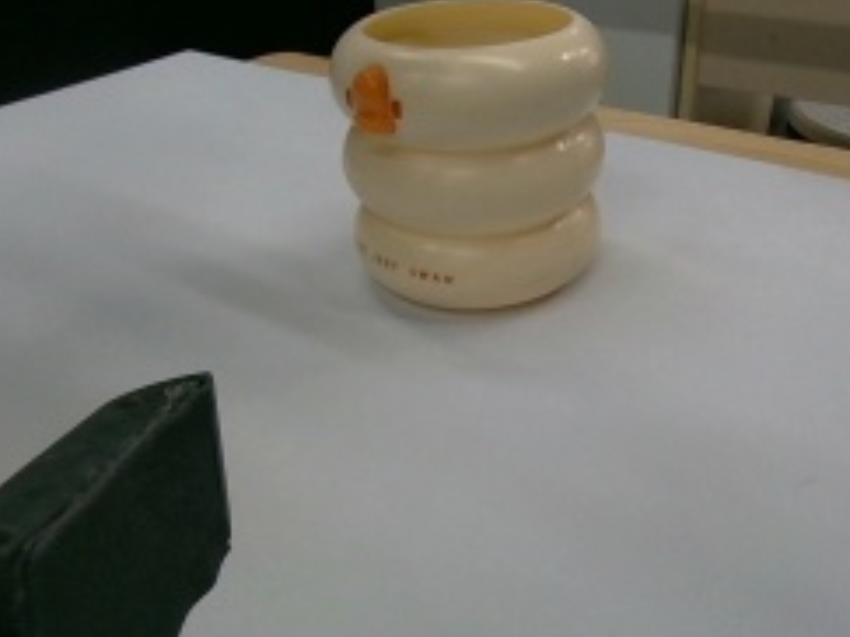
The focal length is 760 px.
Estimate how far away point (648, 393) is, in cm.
25.6
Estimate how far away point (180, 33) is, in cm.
121.4
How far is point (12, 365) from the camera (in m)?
0.284
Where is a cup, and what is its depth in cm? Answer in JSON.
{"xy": [466, 75], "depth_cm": 24.5}
